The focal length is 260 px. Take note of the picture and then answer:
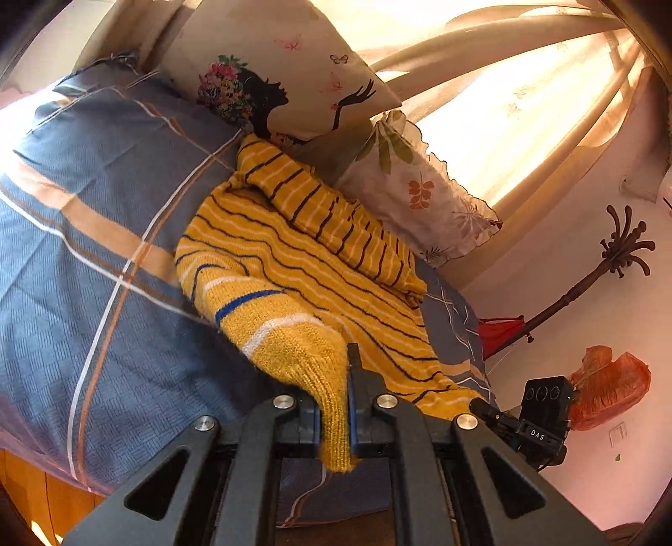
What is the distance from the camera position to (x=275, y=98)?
13.05 inches

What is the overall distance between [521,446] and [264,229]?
409 millimetres

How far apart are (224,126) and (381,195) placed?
0.36m

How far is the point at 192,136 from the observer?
281mm

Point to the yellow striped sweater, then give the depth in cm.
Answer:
(319, 269), 32.1 cm

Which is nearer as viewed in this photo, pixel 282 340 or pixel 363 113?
pixel 282 340

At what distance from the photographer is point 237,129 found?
0.38 meters

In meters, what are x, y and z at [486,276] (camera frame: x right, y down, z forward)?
(0.597, -0.021, 0.888)

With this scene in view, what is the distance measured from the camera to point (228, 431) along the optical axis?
0.07 m

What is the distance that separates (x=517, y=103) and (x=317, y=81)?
1.707ft

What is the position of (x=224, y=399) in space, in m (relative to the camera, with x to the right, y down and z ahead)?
(-0.077, 0.082, 0.155)

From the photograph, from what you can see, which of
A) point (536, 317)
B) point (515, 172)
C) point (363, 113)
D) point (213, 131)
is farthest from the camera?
point (536, 317)

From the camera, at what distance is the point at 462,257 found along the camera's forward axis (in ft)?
2.54

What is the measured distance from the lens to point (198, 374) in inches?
5.99

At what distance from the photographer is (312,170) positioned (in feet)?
1.64

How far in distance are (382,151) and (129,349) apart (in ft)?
1.72

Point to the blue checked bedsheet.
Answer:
[84,261]

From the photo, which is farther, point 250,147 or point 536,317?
point 536,317

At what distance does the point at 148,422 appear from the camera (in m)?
0.11
